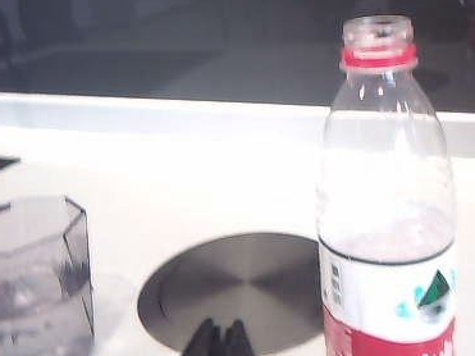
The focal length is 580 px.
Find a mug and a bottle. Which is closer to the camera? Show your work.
Mug: pixel (23, 288), depth ≈ 33.9 cm
Bottle: pixel (388, 237), depth ≈ 25.0 cm
Comparison: 25.0 < 33.9
Answer: bottle
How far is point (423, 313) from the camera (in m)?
0.26
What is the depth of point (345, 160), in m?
0.26
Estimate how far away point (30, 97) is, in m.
0.90
